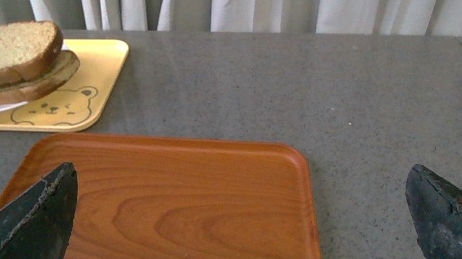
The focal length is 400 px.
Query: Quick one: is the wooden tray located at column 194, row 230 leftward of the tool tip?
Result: Yes
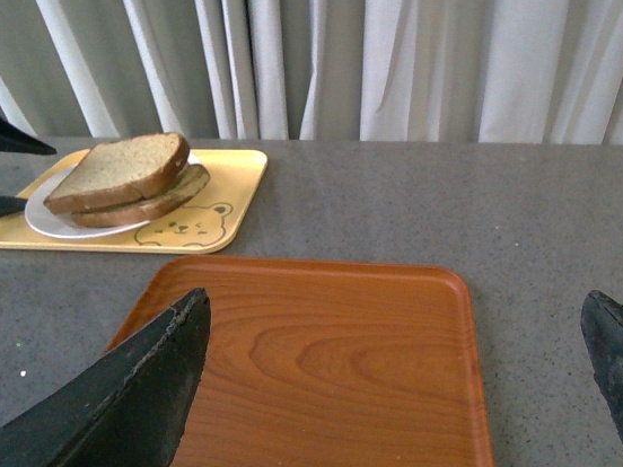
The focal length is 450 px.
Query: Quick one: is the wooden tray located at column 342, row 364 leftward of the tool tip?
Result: Yes
